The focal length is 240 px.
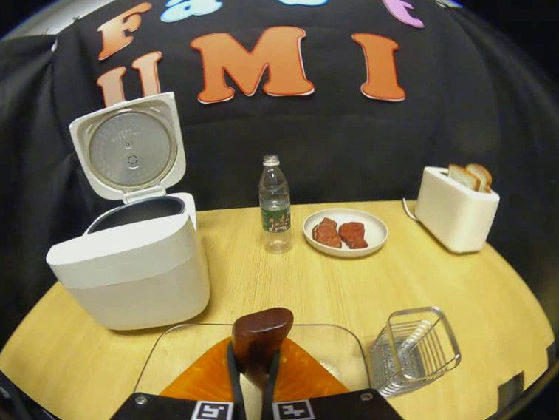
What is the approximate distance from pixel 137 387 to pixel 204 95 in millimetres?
801

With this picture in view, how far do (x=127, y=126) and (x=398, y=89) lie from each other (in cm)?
76.3

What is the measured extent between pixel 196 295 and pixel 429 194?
55.1 cm

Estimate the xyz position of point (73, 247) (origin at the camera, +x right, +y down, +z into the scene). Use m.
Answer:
(-0.255, 0.046, 0.211)

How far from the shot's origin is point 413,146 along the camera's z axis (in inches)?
27.34

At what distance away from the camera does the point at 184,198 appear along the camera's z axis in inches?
17.23

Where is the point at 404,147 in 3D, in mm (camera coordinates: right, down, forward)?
(422, -244, 698)

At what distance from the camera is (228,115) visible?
2.175 ft

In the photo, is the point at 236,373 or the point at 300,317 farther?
the point at 300,317

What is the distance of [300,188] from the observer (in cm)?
77.1

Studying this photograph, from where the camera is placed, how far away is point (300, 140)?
0.699 metres

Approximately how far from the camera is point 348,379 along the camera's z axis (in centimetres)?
20.0

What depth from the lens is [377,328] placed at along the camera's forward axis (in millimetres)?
271

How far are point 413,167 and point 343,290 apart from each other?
0.609m

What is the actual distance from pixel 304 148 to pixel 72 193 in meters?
0.981

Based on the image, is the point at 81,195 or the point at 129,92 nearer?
the point at 129,92

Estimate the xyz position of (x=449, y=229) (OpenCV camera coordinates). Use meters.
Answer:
(0.363, 0.035, 0.409)

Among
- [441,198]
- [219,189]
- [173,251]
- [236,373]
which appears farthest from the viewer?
[219,189]

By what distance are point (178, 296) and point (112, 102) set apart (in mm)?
830

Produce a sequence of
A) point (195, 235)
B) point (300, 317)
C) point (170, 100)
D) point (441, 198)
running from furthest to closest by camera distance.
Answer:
point (441, 198), point (170, 100), point (300, 317), point (195, 235)

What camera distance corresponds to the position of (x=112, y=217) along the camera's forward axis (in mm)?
398

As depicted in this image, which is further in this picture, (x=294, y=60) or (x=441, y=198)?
(x=294, y=60)

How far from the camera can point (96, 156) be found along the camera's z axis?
0.367 m
